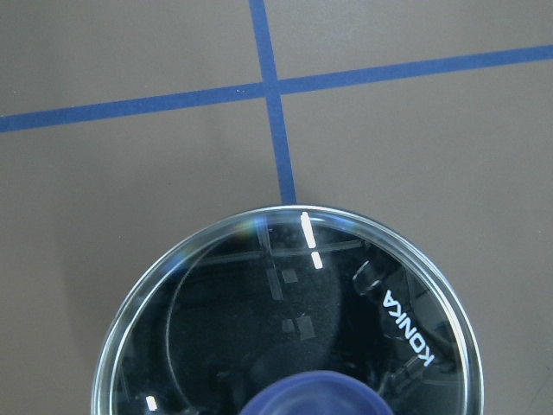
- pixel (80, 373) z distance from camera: 0.259 metres
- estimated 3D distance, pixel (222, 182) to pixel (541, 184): 0.224 metres
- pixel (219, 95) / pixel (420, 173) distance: 0.146 metres
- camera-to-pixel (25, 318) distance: 0.256 metres
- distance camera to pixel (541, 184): 0.283 metres
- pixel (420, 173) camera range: 0.276 metres
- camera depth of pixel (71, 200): 0.258 metres
